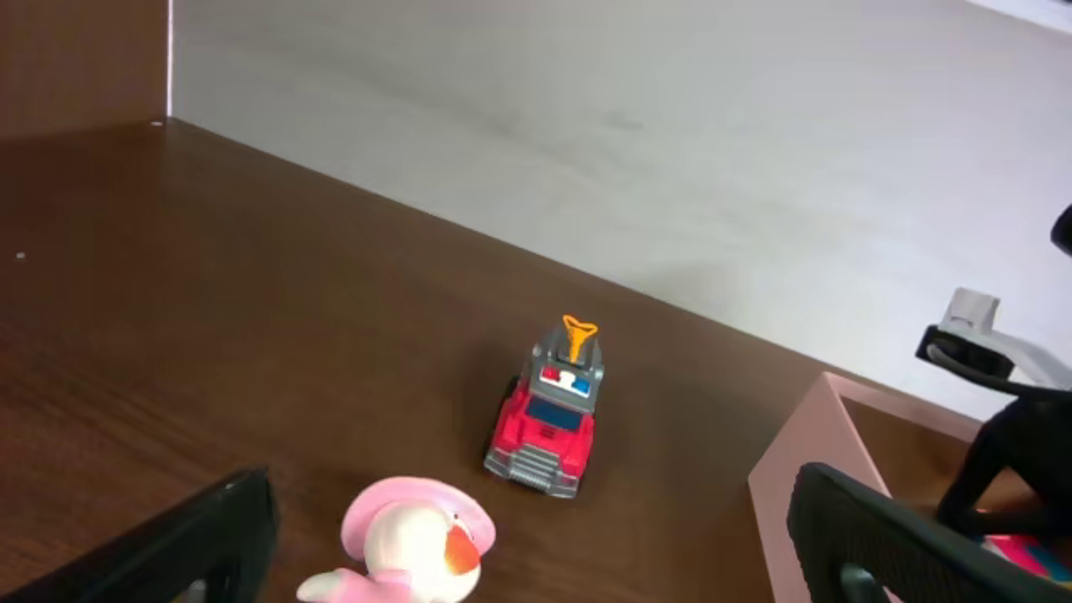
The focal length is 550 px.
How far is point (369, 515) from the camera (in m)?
0.233
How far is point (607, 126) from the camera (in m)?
0.566
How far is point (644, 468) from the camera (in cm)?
37.7
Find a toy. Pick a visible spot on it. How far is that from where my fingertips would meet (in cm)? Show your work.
Where the fingertips would meet: pixel (531, 495), depth: about 9.5 cm
Toy: pixel (545, 427), depth: about 31.2 cm
Ahead = object depth - fingertip depth = 31.2 - 9.5 = 21.7 cm
Right of the fingertips: about 0.5 cm
Down from the fingertips: about 3.8 cm
Distance = sqrt(ahead^2 + right^2 + down^2) = sqrt(21.7^2 + 0.5^2 + 3.8^2) = 22.0 cm
